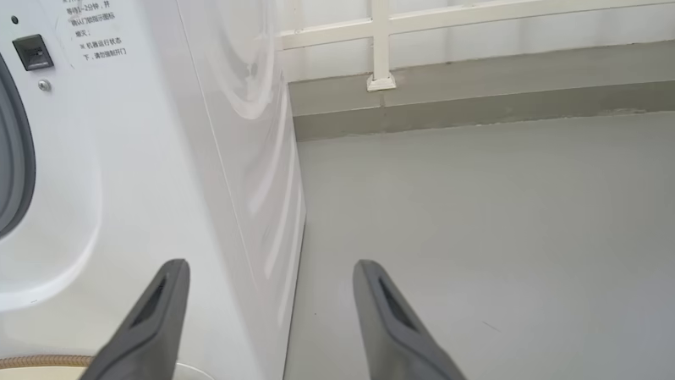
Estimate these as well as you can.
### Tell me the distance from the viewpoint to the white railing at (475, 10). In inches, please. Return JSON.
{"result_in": 40.0}

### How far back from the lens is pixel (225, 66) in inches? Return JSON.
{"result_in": 13.6}

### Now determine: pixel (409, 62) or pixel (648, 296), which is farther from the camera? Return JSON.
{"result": "pixel (409, 62)"}

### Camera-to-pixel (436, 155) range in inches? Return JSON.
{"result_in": 37.0}

